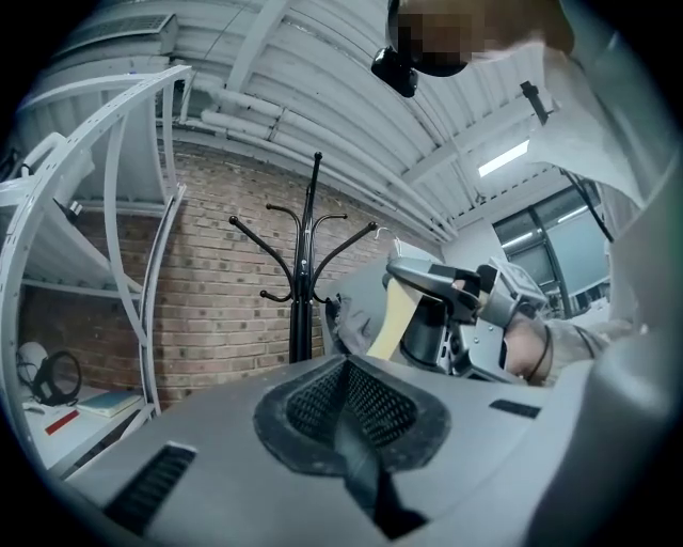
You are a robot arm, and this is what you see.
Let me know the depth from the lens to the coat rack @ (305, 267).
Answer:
41.1 centimetres
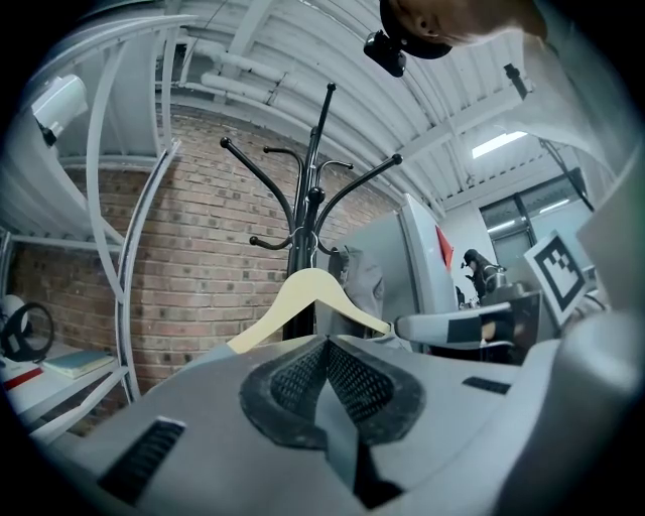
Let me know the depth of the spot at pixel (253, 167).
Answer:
25.6 centimetres
